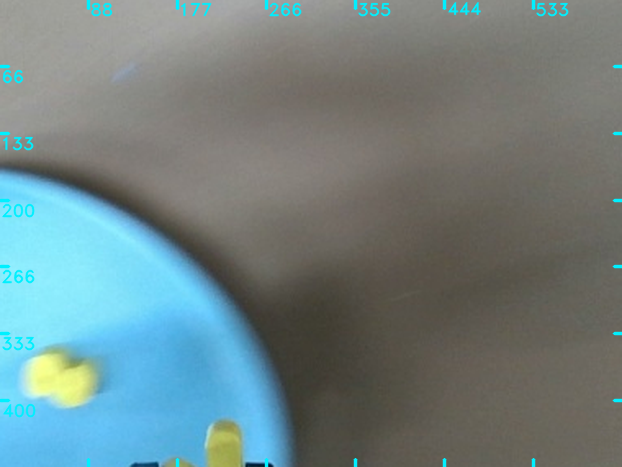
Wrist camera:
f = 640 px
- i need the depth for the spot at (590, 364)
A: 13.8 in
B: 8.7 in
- B: 8.7 in
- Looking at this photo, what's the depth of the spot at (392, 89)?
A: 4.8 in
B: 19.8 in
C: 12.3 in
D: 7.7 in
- D: 7.7 in
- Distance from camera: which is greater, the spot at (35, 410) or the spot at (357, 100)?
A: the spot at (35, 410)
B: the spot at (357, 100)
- A: the spot at (35, 410)
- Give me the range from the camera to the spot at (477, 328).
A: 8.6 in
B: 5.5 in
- A: 8.6 in
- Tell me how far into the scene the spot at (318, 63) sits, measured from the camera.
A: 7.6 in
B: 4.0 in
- A: 7.6 in
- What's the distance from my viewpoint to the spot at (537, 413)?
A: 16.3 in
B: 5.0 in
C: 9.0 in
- C: 9.0 in
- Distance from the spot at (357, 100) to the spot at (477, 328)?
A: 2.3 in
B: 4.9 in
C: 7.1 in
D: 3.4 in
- D: 3.4 in
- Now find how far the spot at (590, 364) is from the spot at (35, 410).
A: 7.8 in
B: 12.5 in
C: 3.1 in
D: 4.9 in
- A: 7.8 in
